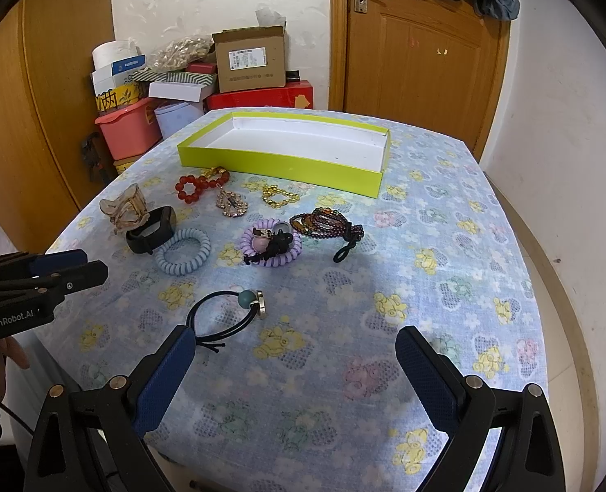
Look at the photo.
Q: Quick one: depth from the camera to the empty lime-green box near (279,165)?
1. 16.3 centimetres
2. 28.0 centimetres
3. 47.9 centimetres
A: 2
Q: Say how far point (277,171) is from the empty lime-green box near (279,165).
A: 1.0 centimetres
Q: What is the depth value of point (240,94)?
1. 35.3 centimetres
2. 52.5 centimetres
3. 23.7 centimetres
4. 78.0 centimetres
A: 4
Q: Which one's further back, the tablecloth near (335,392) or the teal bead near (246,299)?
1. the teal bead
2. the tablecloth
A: 1
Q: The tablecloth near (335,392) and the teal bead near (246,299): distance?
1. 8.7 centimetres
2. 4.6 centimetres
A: 1
